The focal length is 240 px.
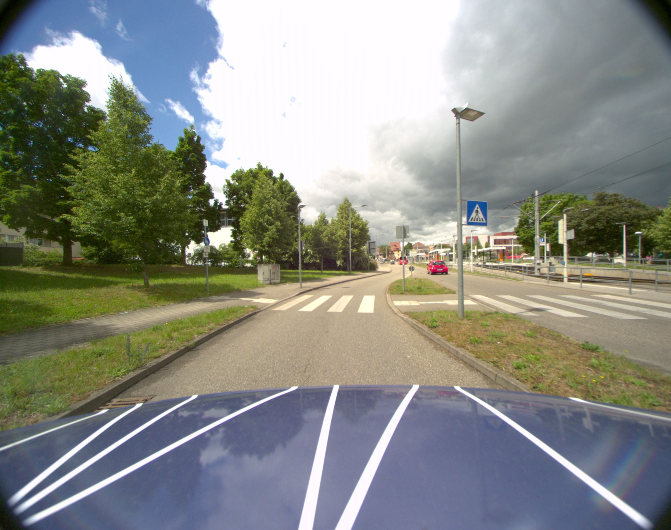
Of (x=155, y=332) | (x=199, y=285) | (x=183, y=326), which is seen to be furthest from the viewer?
(x=199, y=285)

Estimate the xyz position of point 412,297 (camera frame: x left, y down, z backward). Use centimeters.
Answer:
(-336, 131, -1047)

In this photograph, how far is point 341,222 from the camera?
1304 inches

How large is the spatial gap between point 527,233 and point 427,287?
4525cm

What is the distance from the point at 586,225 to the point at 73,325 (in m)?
46.4

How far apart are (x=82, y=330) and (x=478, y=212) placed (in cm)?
1006

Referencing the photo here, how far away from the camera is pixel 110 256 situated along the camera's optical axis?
2485cm

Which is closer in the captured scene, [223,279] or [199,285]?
[199,285]

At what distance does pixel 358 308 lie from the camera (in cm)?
895

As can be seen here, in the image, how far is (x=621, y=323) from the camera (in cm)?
574

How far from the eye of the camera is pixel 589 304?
26.3ft

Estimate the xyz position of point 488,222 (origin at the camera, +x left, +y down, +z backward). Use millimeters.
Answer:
(-3525, -1050, -5489)

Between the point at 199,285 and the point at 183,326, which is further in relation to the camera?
the point at 199,285

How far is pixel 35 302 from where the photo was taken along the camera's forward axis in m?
6.99

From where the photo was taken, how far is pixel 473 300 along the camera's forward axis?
9568 millimetres

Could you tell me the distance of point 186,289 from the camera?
11386 millimetres

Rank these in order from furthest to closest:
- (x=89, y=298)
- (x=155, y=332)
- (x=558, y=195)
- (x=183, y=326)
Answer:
(x=558, y=195)
(x=89, y=298)
(x=183, y=326)
(x=155, y=332)

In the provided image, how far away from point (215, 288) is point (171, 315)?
5.18 m

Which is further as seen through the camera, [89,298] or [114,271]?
[114,271]

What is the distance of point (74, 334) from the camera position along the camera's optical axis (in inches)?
222

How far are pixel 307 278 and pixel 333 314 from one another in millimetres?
12572

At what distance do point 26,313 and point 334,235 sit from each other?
21.4 metres

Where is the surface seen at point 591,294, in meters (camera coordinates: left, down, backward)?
(-10.41, 1.11, -9.63)
